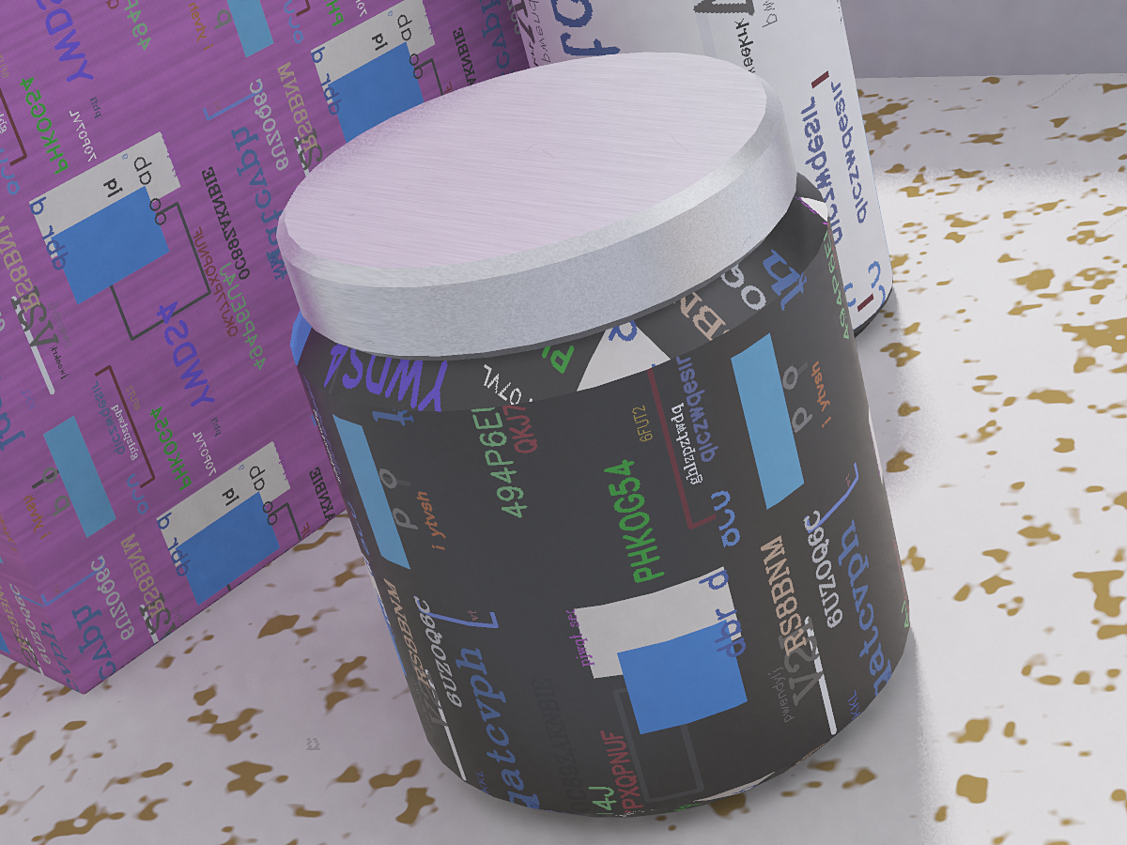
22 centimeters — is point column 168, row 437 closer than that to the camera?
Options: Yes | No
No
Please determine how far apart point column 769, row 26 and the jar at column 601, row 430 are.
Options: 14.8 centimeters | 27.4 centimeters
14.8 centimeters
So how far away from us is point column 769, row 26 in this picture?
Options: 158.8 centimeters | 41.5 centimeters | 64.9 centimeters | 101.5 centimeters
41.5 centimeters
